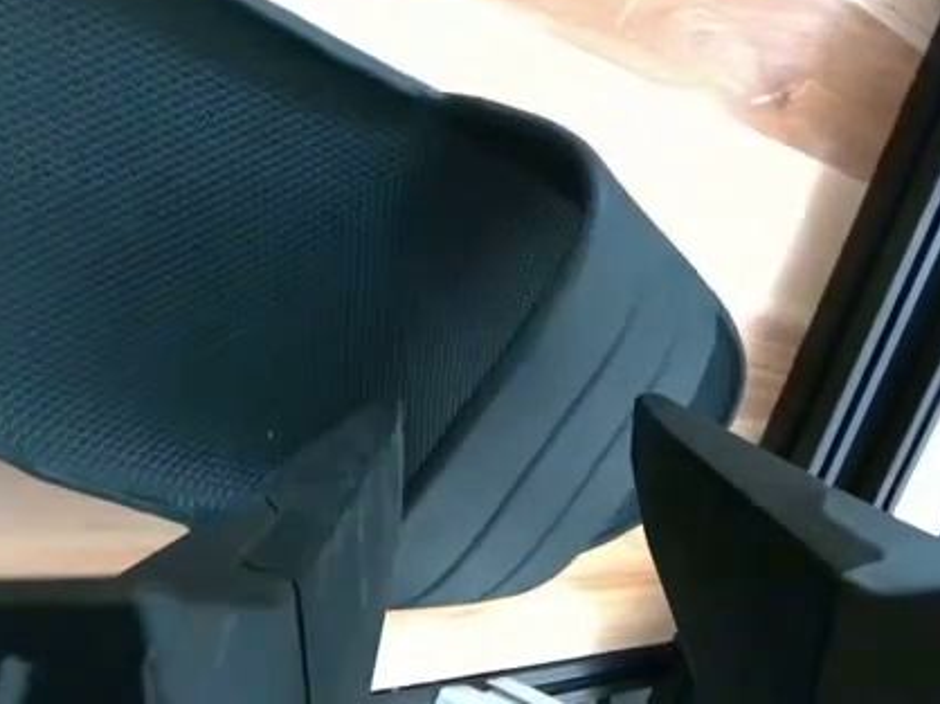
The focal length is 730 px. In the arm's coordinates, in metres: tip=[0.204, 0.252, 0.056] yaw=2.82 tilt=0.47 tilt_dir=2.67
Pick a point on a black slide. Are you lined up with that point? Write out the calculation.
Black slide: at (127, 235)
Going straight down, the gripper lands at: (394, 295)
Error right in the image ≈ -0.048 m
Error up in the image ≈ 0.021 m
Image right, in the arm's axes = (cos(yaw), sin(yaw)) = (cos(2.82), sin(2.82)) = (-0.949, 0.316)
Image up, in the arm's axes = (-sin(yaw), cos(yaw)) = (-0.316, -0.949)
Move = error right × image right + error up × image up = -0.048 × (-0.949, 0.316) + 0.021 × (-0.316, -0.949) = (0.039, -0.035) m
Target = tip + move = (0.204, 0.252) + (0.039, -0.035) = (0.243, 0.217) m
Distance to move = √(0.039² + (-0.035)²) = 0.052 m
Lined up (within 0.02 m)? 0.052 ≥ 0.02, so no
